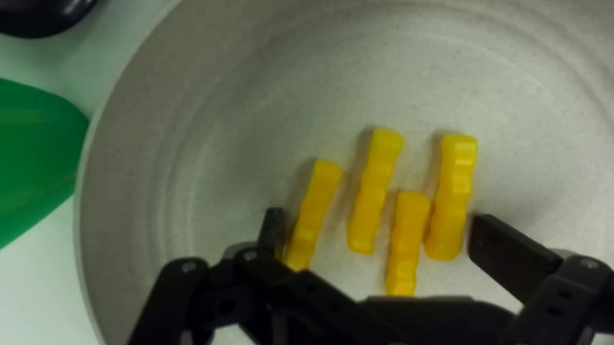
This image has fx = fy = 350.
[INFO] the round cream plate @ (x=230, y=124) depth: 14.8 cm
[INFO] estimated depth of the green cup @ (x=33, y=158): 11.7 cm
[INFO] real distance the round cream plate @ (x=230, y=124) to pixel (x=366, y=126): 5.7 cm
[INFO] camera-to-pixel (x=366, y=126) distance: 14.9 cm
